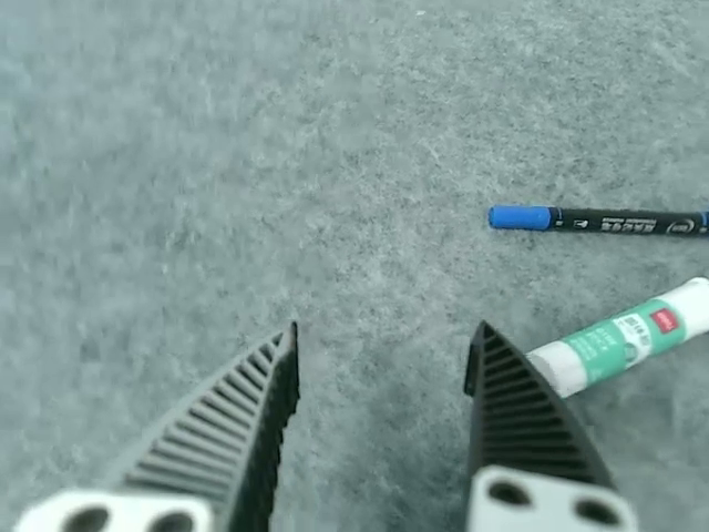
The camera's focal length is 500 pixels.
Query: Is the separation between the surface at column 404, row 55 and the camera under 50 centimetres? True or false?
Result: true
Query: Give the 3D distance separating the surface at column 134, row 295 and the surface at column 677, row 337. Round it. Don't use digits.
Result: twenty centimetres
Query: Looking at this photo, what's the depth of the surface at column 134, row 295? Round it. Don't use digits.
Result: nineteen centimetres
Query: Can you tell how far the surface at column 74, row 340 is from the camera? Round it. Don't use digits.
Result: nineteen centimetres
